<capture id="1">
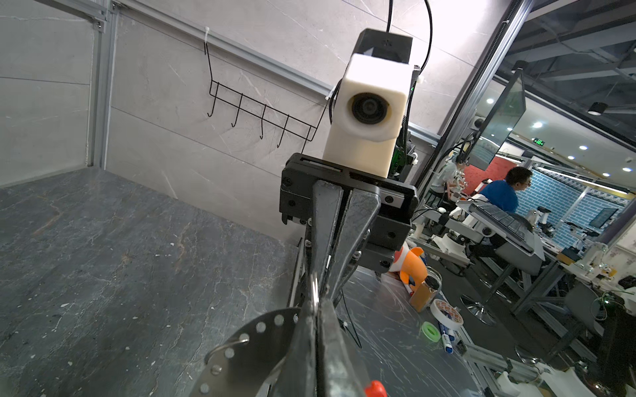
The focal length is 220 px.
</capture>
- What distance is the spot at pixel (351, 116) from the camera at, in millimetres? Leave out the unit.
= 129
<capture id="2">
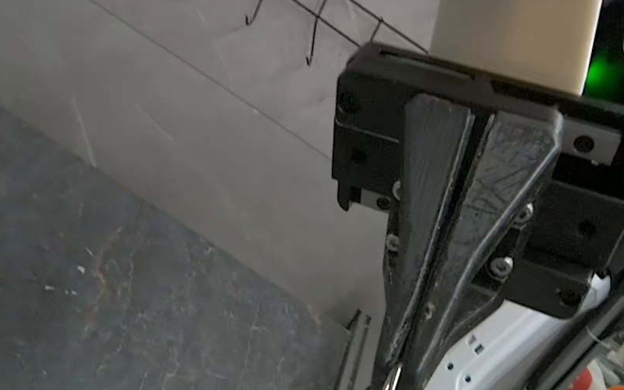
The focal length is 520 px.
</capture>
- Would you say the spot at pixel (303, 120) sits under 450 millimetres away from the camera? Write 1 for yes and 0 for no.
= 0
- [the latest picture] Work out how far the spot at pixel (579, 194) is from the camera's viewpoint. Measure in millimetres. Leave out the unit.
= 164
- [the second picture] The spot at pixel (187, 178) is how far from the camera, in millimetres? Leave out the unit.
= 831
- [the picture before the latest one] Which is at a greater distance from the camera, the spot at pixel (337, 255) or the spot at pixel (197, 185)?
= spot at pixel (197, 185)
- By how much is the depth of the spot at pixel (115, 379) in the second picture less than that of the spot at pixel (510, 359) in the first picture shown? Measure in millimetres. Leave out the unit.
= 118
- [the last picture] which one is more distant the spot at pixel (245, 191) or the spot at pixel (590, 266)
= spot at pixel (245, 191)
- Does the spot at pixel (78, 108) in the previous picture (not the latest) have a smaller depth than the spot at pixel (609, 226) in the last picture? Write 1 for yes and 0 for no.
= 0
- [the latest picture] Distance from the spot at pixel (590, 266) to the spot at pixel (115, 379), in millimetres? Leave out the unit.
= 468
